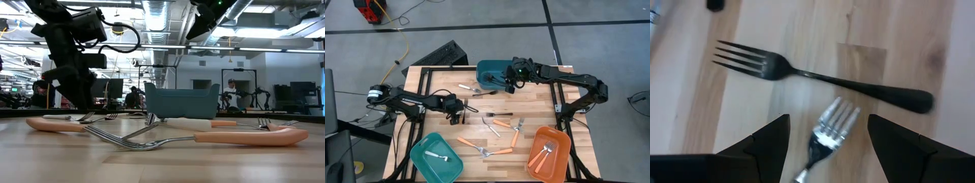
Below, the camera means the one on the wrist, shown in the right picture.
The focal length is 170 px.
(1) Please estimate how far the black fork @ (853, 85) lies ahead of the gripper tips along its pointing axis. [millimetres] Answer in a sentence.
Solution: The fingertips would draw level with the black fork @ (853, 85) after a forward move of 28 mm.
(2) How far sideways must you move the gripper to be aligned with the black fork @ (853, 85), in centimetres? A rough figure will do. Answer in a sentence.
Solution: The horizontal offset in the image from the tool tip to the black fork @ (853, 85) is 2 cm right.
